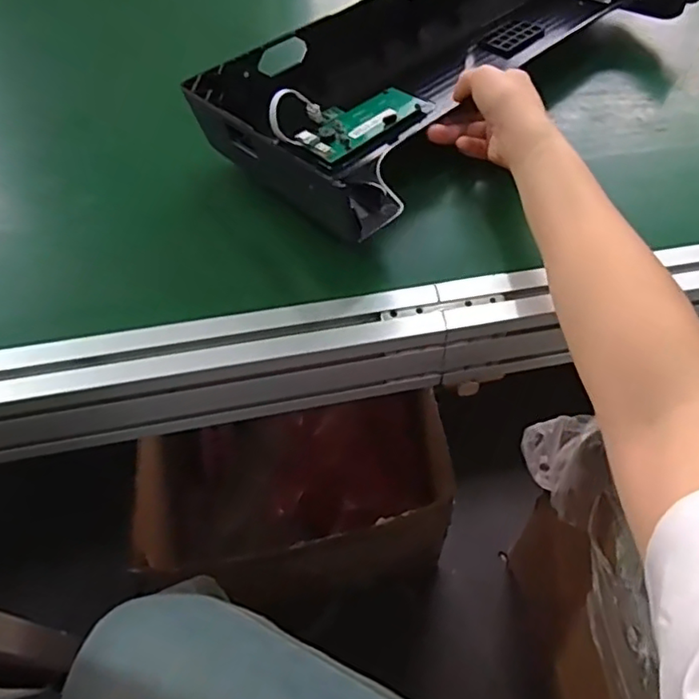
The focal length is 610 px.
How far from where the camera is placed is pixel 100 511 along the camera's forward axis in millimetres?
1334

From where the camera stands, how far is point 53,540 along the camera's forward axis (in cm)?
129.9

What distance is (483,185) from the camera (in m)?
0.51

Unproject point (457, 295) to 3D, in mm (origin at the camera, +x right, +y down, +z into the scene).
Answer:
(80, -40, 428)

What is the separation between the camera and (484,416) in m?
1.10

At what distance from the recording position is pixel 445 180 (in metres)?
0.50

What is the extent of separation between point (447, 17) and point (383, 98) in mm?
139

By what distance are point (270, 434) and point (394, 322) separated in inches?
27.16

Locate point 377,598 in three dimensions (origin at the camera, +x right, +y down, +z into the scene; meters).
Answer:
(0.058, 0.415, 1.089)

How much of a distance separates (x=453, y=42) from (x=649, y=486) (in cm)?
49.6

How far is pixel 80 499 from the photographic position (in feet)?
4.29

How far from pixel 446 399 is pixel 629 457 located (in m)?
0.85

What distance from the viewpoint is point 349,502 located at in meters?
0.96

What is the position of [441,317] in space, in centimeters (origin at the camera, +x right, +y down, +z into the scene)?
(6.7, -2.3, 42.0)

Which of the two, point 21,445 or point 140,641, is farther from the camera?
point 140,641

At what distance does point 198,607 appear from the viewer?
20.60 inches

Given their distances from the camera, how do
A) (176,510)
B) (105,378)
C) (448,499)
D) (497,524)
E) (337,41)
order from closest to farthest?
(105,378) → (337,41) → (448,499) → (176,510) → (497,524)

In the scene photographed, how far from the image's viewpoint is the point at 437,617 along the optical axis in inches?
42.63

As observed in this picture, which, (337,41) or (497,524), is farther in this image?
(497,524)

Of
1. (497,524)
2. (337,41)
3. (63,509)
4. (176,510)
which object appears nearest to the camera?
(337,41)

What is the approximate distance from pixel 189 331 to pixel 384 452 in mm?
625

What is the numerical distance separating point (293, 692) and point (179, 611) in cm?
10.8

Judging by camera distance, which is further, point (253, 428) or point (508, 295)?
point (253, 428)
